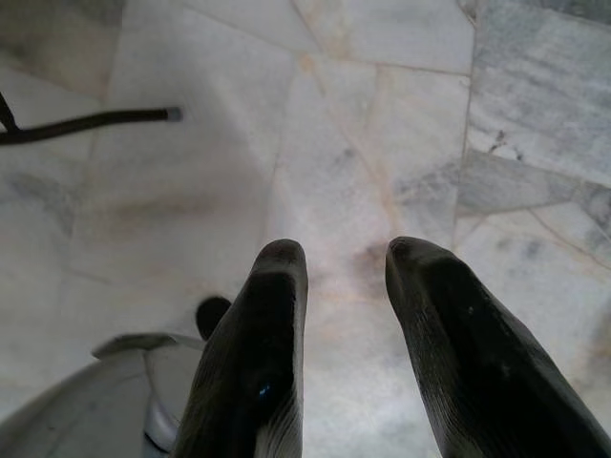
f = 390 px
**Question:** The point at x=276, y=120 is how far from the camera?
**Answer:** roughly 70.1 cm

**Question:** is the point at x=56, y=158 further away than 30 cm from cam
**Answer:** yes

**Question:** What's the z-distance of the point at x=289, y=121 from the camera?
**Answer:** roughly 70.1 cm

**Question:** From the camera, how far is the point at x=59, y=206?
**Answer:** roughly 68.5 cm

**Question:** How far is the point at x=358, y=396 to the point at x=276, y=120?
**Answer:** roughly 50.3 cm

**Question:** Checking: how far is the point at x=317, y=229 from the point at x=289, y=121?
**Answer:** roughly 20.4 cm

